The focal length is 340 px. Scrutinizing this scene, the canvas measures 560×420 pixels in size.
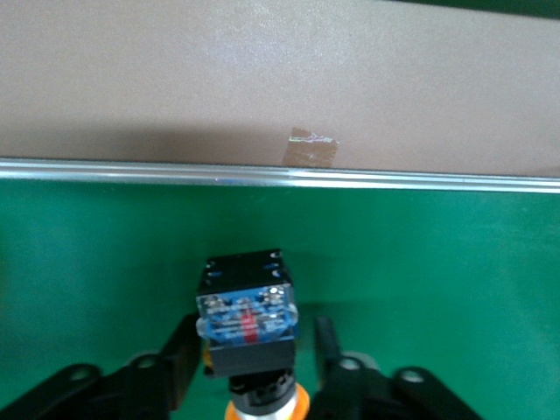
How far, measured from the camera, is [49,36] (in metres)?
0.169

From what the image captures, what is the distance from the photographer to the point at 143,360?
117mm

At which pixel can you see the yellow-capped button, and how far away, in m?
(302, 403), 0.137 m

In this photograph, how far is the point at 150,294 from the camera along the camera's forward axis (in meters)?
0.144

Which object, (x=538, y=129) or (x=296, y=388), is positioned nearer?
(x=296, y=388)

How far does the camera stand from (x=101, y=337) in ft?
0.488

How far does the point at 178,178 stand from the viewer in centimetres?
13.1

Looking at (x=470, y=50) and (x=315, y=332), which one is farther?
(x=470, y=50)

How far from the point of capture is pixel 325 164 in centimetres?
20.6

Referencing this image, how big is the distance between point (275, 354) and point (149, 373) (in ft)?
0.136

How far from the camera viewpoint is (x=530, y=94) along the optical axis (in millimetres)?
204

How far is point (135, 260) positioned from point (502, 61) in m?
0.225

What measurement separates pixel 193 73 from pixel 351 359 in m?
0.158

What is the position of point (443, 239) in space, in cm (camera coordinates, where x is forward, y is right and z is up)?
(15.1, 7.2, -1.2)

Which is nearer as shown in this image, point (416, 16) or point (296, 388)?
point (296, 388)

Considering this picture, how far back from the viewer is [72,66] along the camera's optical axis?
0.571 ft

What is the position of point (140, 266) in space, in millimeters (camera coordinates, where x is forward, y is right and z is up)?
(140, -59, -23)

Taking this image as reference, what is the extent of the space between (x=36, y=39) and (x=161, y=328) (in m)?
0.156
